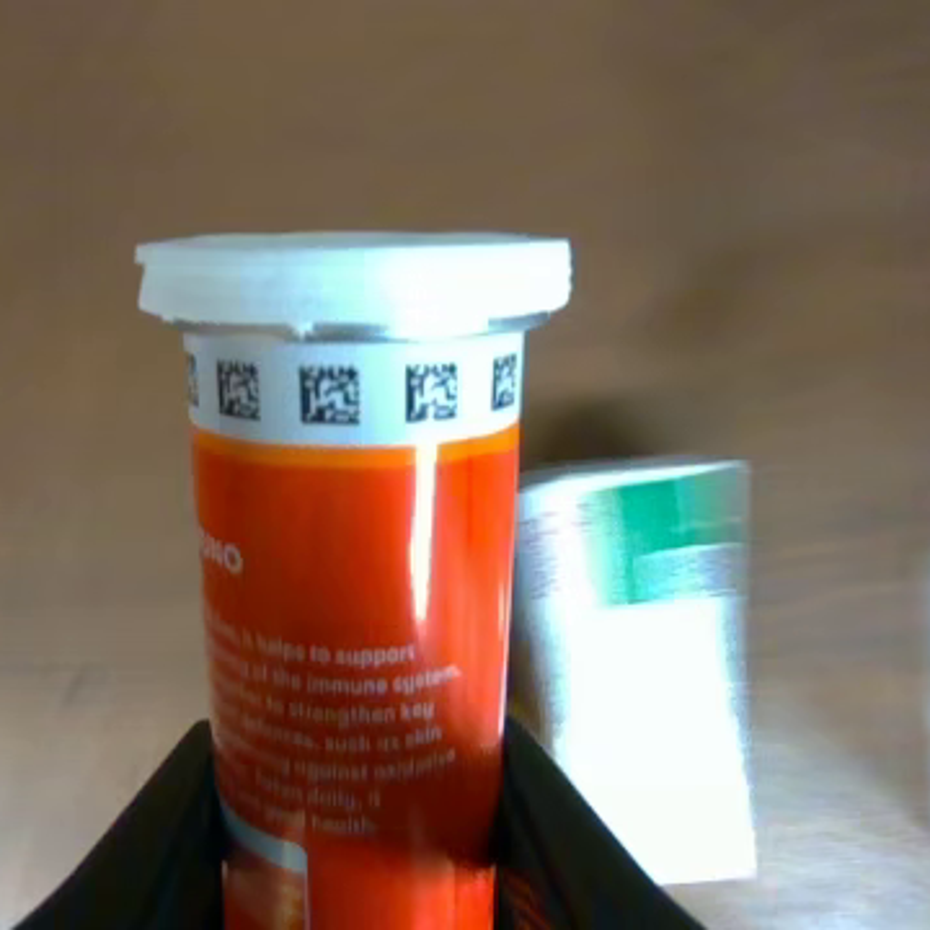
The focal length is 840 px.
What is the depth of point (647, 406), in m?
0.260
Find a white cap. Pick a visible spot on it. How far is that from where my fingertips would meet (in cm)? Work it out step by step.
Where the fingertips would meet: pixel (360, 763), depth ~ 9.5 cm
White cap: pixel (401, 282), depth ~ 6.0 cm
Forward = object depth - fingertip depth = 6.0 - 9.5 = -3.5 cm
Right of the fingertips ~ 0.3 cm
Down from the fingertips ~ -4.7 cm
Distance = sqrt(forward**2 + right**2 + down**2) = sqrt((-3.5)**2 + 0.3**2 + (-4.7)**2) = 5.9 cm
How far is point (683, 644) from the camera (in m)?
0.235
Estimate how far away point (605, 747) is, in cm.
23.6
